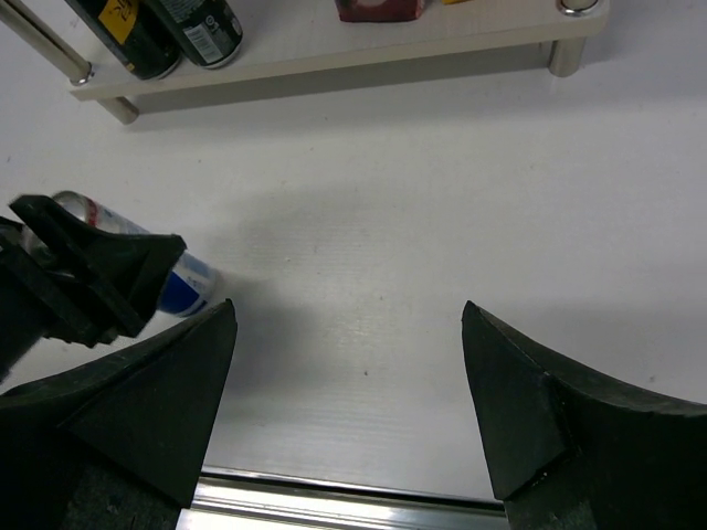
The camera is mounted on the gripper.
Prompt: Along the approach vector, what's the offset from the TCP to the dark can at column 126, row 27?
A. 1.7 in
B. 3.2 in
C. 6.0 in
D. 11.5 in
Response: D. 11.5 in

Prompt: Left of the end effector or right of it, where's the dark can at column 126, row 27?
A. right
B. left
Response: B. left

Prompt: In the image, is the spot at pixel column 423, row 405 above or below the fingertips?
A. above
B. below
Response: B. below

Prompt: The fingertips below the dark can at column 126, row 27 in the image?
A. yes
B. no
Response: A. yes

